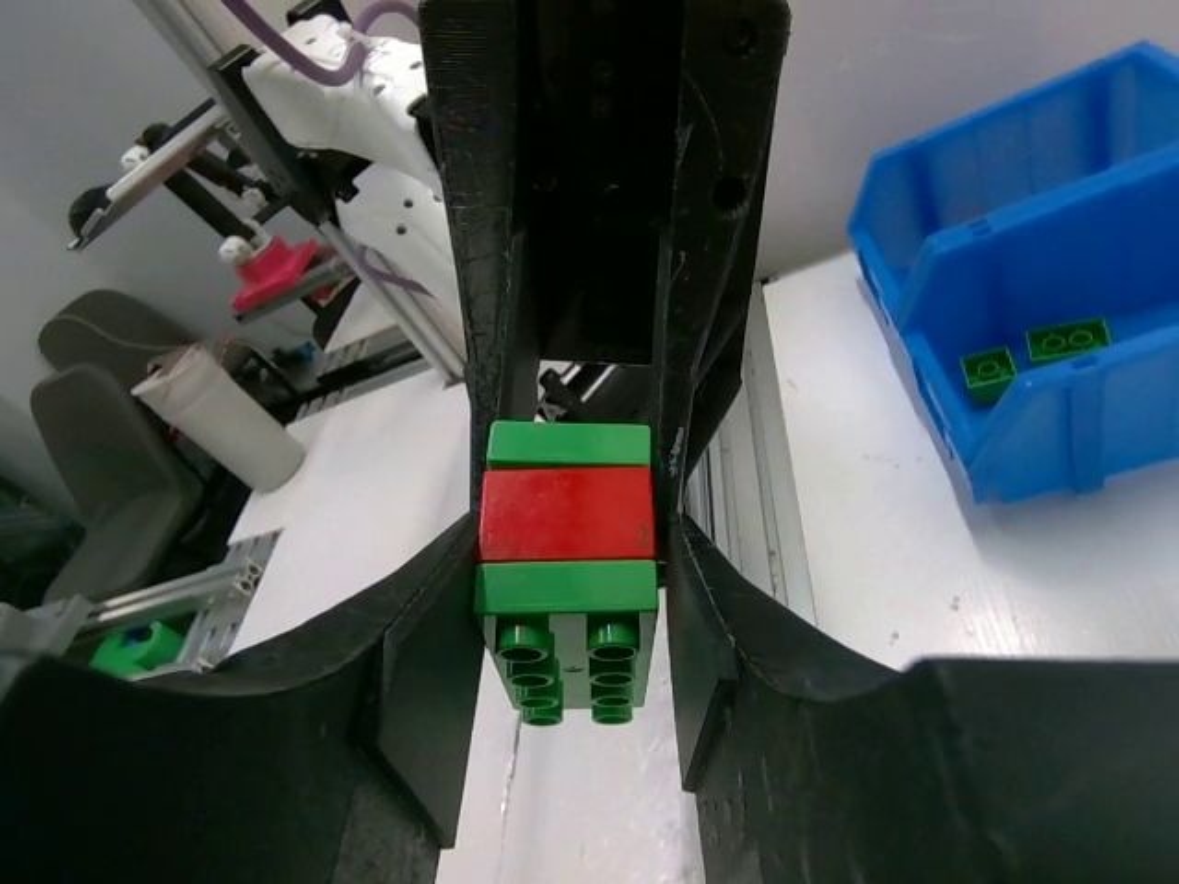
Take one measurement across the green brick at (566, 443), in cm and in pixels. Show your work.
True size ≈ 3.1 cm
Opposite edges: (490, 443), (649, 443)
Size in the image = 649 − 490 = 159 px
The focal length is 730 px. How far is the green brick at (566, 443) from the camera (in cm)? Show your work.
Distance = focal length × true size / size in the image = 730 × 3.1 / 159 = 14.2 cm
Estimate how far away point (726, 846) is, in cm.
7.4
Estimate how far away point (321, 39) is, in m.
0.395
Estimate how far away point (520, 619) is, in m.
0.125
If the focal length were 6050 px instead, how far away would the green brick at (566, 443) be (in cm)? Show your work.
Distance = focal length × true size / size in the image = 6050 × 3.1 / 159 = 118.0 cm
